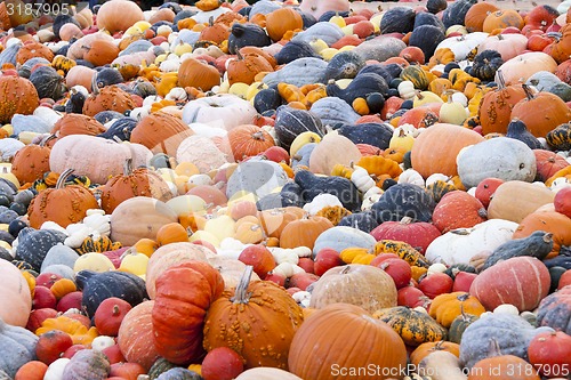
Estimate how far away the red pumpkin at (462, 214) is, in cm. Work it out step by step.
Endpoints: (431, 218), (483, 207)
Physical span ≈ 29.8 cm
Span in the image = √((483 - 431)² + (218 - 207)²) = 53 px
Focal length ≈ 1010 px
Depth = focal length × physical span / span in the image = 1010 × 29.8 / 53 = 567.9 cm
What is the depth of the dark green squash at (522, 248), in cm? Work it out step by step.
Endpoints: (486, 259), (553, 248)
Physical span ≈ 31.1 cm
Span in the image = √((553 - 486)² + (259 - 248)²) = 68 px
Depth = focal length × physical span / span in the image = 1010 × 31.1 / 68 = 461.9 cm
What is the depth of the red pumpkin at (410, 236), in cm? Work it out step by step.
Endpoints: (370, 232), (440, 234)
Physical span ≈ 38.4 cm
Span in the image = √((440 - 370)² + (234 - 232)²) = 70 px
Depth = focal length × physical span / span in the image = 1010 × 38.4 / 70 = 554.1 cm
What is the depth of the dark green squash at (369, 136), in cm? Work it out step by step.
Endpoints: (338, 127), (391, 139)
Physical span ≈ 37.7 cm
Span in the image = √((391 - 338)² + (139 - 127)²) = 54 px
Depth = focal length × physical span / span in the image = 1010 × 37.7 / 54 = 705.1 cm
